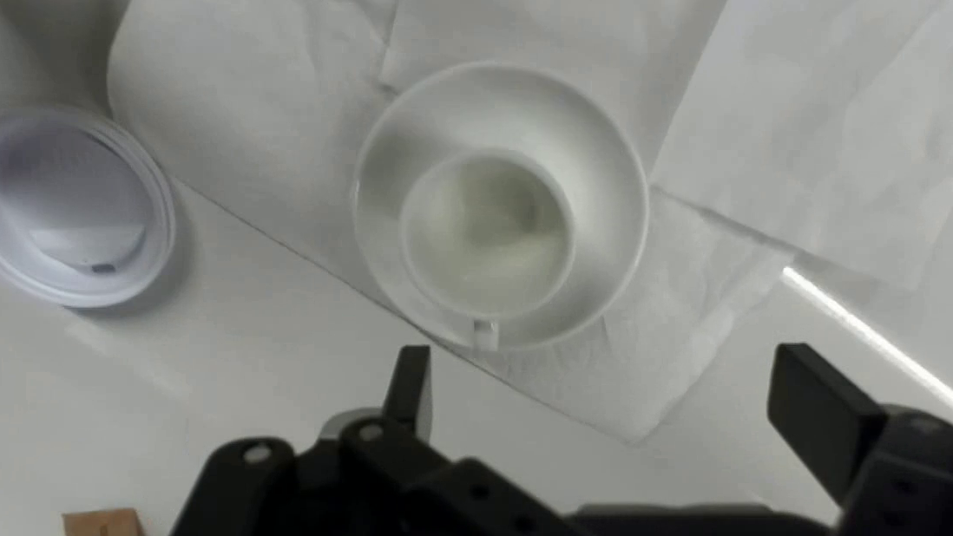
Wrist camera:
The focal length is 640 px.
how wide the cup at pixel (486, 218) is? It measures about 7.4cm.
Estimate the distance between the camera and the white plate at pixel (486, 105). 25.2cm, roughly.
